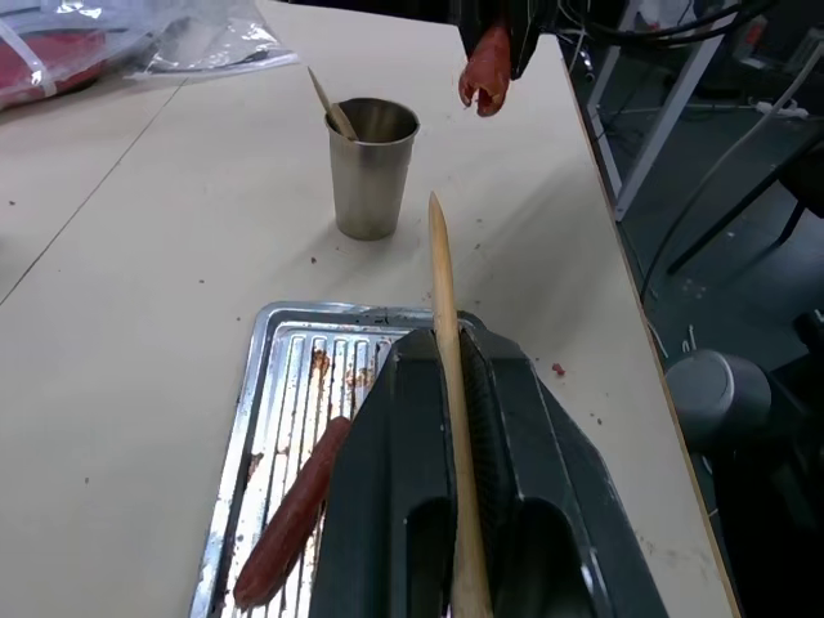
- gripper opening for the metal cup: 5.1 cm
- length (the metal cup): 9.7 cm
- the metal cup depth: 32.6 cm
